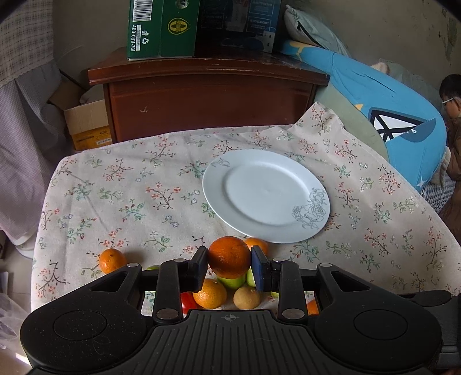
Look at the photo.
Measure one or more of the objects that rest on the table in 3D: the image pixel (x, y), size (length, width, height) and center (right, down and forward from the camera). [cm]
1. white plate: [270, 196], [19.7, 19.2, 1.6], [6.0, 0.4, 33.4] cm

